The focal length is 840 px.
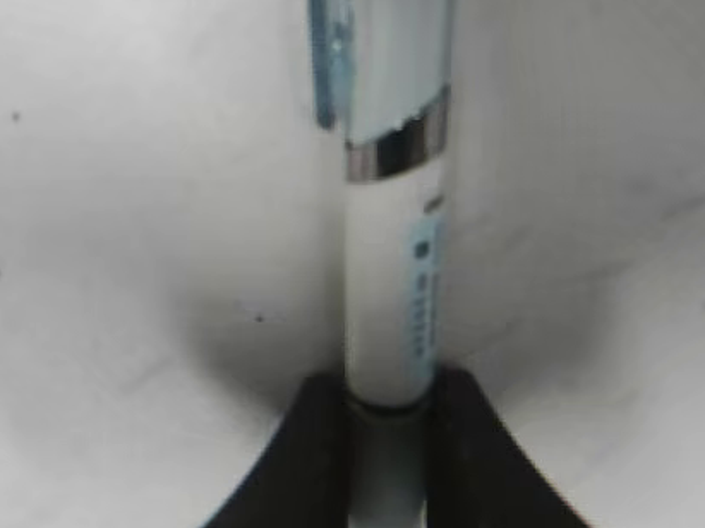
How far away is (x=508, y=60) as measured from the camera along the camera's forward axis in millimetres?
97

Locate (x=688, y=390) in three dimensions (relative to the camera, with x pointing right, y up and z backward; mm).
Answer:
(51, -19, -125)

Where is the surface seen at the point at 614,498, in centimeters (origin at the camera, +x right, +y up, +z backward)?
(4.3, -3.8, -13.6)

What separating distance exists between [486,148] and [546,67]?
1.2 centimetres

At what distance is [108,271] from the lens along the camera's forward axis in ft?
0.362

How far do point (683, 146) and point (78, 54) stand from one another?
0.072 meters

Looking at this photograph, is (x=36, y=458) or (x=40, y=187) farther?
(x=36, y=458)

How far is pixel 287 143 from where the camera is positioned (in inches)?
4.00

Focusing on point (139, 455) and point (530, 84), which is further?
point (139, 455)

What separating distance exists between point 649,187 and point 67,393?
0.084 meters

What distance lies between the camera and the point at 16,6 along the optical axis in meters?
0.092

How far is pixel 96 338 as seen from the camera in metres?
0.116

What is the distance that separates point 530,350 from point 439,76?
0.049m

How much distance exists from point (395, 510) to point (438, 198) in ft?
0.155

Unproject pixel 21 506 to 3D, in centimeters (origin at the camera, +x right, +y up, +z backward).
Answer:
(-5.0, -3.7, -13.1)

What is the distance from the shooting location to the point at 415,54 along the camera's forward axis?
0.082 meters

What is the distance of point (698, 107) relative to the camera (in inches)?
3.96

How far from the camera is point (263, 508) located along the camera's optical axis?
8.4 cm

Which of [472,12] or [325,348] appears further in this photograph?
[325,348]

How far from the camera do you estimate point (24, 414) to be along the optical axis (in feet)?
0.400
